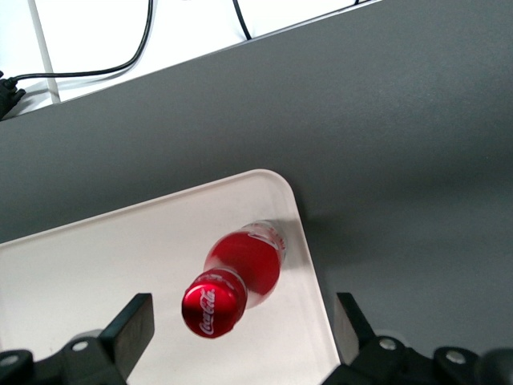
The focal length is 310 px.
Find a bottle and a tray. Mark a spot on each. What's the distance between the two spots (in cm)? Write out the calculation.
Bottle: pixel (205, 310), depth ≈ 13.6 cm
Tray: pixel (68, 277), depth ≈ 33.5 cm
Difference across the image ≈ 19.0 cm
Depth difference = 33.5 - 13.6 = 19.9 cm
Total distance = sqrt(difference across the image^2 + depth difference^2) = sqrt(19.0^2 + 19.9^2) = 27.5 cm
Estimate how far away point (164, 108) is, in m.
0.33
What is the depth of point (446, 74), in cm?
29.8
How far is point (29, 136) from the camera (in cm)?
34.2
